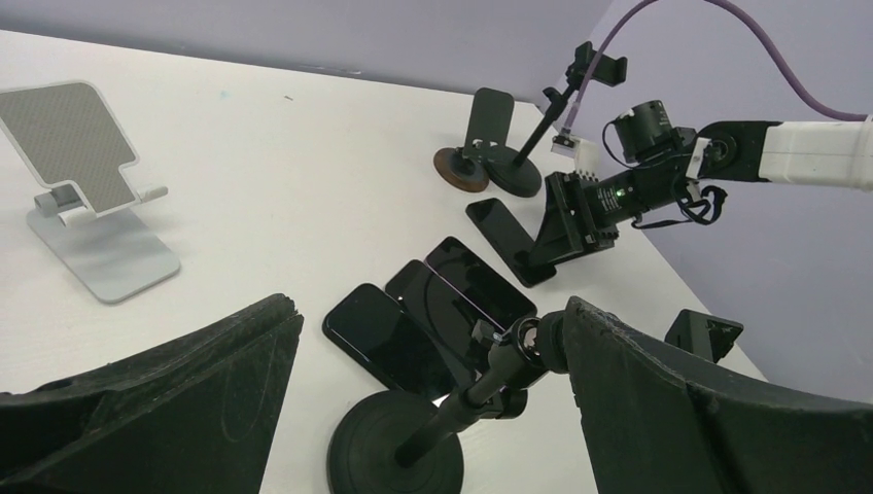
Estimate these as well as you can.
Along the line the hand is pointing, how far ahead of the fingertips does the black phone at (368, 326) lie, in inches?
5 inches

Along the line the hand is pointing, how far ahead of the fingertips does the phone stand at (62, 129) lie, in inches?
7 inches

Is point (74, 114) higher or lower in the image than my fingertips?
higher

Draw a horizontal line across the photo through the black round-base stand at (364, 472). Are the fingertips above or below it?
above

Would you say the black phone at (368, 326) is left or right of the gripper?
left

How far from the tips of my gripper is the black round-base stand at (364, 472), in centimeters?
24 centimeters

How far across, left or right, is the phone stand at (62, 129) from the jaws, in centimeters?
26 centimeters left

